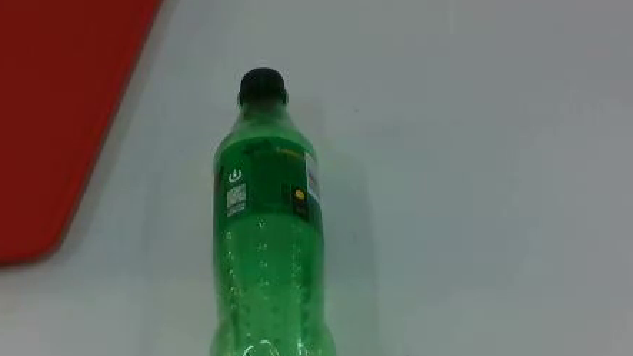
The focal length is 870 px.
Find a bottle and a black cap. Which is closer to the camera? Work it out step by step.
Bottle: at (273, 353), depth ≈ 41.8 cm
Black cap: at (260, 83), depth ≈ 54.7 cm
Depths: 41.8 < 54.7
Closer: bottle
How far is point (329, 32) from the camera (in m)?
0.643
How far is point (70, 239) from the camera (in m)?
0.528
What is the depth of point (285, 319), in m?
0.423
